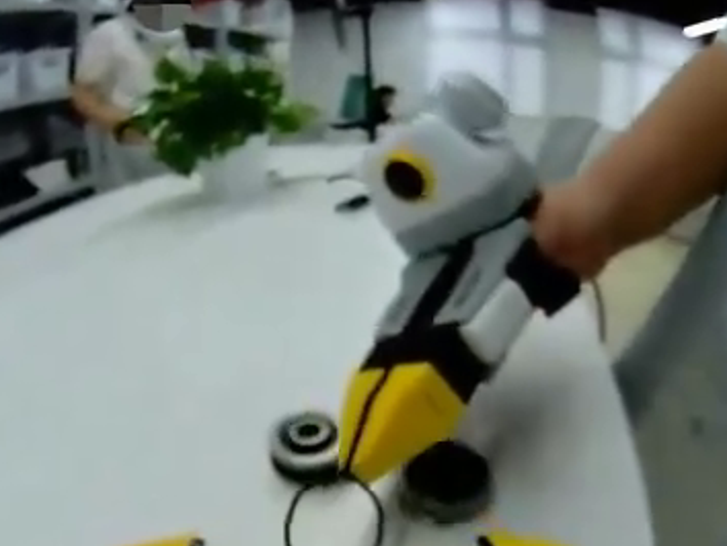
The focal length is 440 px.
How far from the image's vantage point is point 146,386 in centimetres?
27.3

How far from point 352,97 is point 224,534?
2188 mm

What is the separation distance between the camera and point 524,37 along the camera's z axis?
14.745ft

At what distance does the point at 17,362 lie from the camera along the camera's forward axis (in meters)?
0.298

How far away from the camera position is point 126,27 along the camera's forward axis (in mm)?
1222

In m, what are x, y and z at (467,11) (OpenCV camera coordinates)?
(1.302, -3.266, 4.593)

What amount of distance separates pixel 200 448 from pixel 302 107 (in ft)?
2.422

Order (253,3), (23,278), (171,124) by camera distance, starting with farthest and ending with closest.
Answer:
(253,3) > (171,124) > (23,278)

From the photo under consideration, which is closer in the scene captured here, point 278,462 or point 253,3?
point 278,462

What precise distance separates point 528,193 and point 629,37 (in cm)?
579.2

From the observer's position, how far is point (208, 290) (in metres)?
0.427

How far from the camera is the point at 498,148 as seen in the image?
0.203 m

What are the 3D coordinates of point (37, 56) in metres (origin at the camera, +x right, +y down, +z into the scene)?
(-1.660, -1.246, 1.630)

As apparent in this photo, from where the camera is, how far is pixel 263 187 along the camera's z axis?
3.020 feet

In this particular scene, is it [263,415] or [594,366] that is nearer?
[263,415]

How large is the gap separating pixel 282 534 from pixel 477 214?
17.6 cm

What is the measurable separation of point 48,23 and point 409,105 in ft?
13.425

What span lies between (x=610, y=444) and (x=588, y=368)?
83mm

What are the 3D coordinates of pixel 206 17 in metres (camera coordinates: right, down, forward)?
(-1.302, -2.308, 3.195)

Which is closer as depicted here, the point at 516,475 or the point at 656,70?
the point at 516,475

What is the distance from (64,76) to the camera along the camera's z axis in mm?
1837

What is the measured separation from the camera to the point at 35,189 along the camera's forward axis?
199.8cm

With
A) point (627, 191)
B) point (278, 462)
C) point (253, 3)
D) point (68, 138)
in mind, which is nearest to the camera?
point (278, 462)
